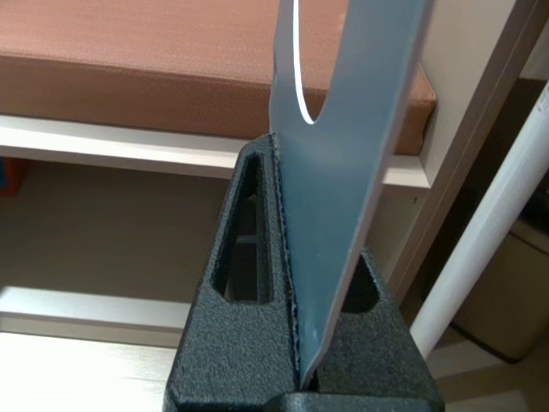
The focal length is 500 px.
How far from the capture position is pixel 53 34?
0.563 m

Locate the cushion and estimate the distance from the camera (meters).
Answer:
(135,30), 0.597 meters

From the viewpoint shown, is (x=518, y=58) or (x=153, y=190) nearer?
(x=518, y=58)

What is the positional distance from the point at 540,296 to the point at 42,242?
0.844 m

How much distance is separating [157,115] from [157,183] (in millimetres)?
449

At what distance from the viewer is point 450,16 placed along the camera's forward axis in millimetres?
585

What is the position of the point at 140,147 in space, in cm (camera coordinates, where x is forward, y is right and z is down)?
(58.5, -16.1, -6.9)

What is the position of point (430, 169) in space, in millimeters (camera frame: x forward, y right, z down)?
(613, 182, -44)

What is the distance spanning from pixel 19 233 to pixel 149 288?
0.270 meters

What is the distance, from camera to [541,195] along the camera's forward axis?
807 mm

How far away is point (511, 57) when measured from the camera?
495 millimetres

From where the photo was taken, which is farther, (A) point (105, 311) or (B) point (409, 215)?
(A) point (105, 311)

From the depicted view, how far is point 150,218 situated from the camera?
96.4cm

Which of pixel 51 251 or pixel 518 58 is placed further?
pixel 51 251

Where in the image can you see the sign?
(352, 92)

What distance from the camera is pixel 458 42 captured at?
559 mm

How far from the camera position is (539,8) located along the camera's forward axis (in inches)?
18.23

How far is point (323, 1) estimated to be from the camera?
2.454 ft

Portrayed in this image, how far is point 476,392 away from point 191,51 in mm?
732
